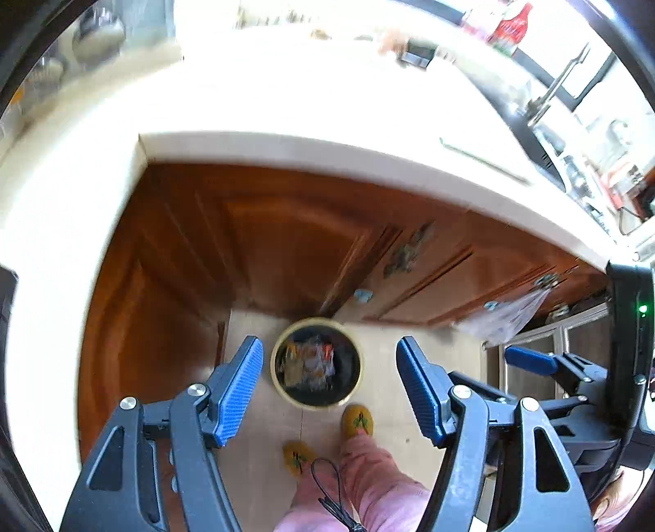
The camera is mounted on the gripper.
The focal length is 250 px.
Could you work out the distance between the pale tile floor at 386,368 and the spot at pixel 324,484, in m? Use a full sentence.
The actual distance between the pale tile floor at 386,368 and the spot at pixel 324,484 is close to 0.469m.

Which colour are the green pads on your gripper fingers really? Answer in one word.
Blue

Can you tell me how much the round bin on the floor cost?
Can't tell from the photo.

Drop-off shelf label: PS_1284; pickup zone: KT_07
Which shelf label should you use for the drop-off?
The drop-off shelf label is PS_1284.

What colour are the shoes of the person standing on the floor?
The shoes are yellow.

